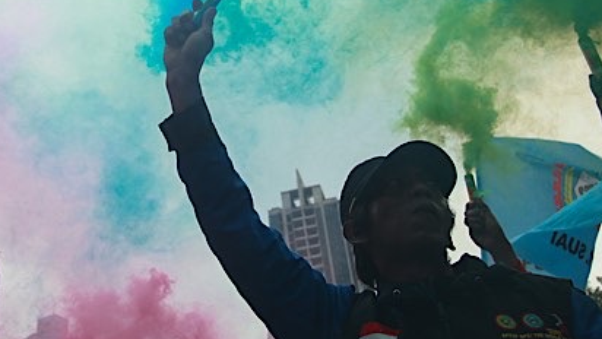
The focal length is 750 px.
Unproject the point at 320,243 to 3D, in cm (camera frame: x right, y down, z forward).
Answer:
(61, 255, 2648)

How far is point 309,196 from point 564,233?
2226 centimetres

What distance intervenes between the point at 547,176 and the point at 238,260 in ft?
17.6

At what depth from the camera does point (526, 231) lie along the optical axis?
6135 mm

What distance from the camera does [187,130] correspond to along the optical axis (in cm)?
209

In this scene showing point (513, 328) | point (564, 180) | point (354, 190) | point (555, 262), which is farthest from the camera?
point (564, 180)

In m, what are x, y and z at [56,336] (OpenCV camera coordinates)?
(-3.32, 2.28, 9.88)

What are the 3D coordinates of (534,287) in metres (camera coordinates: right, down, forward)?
(0.59, 0.30, 2.03)

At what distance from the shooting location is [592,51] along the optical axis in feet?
10.1

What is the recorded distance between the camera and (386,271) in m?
2.28

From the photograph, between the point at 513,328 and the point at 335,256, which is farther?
the point at 335,256

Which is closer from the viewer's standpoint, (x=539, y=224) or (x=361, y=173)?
(x=361, y=173)

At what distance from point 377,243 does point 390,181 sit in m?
0.20

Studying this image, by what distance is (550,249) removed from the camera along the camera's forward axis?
5.78m

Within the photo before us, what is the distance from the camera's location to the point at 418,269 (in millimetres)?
2225

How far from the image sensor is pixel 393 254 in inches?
89.2

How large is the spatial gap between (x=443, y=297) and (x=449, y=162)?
60 cm

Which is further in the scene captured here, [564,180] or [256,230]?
[564,180]

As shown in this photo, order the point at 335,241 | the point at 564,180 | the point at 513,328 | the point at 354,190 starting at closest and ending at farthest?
the point at 513,328
the point at 354,190
the point at 564,180
the point at 335,241

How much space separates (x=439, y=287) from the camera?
2050mm

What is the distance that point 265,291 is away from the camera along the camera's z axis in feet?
6.59

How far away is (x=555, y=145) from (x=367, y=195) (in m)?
4.86

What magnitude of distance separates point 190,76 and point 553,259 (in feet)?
13.9
